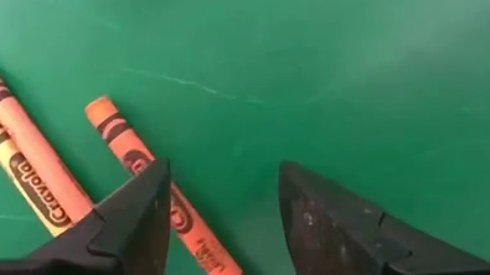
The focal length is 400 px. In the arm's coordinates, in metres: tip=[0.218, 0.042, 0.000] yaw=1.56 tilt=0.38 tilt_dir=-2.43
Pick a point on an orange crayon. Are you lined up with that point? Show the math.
Orange crayon: at (205, 247)
Going straight down, the gripper lands at: (232, 170)
Offset right in the image ~ -0.008 m
Offset up in the image ~ -0.023 m
Image right, in the arm's axes = (cos(yaw), sin(yaw)) = (cos(1.56), sin(1.56)) = (0.011, 1.000)
Image up, in the arm's axes = (-sin(yaw), cos(yaw)) = (-1.000, 0.011)
Move = offset right * image right + offset up * image up = -0.008 * (0.011, 1.000) + (-0.023) * (-1.000, 0.011) = (0.023, -0.008) m
Target = tip + move = (0.218, 0.042) + (0.023, -0.008) = (0.241, 0.034) m
Distance to move = sqrt(0.023**2 + (-0.008)**2) = 0.024 m
Lined up (within 0.02 m)? 0.024 >= 0.02, so no
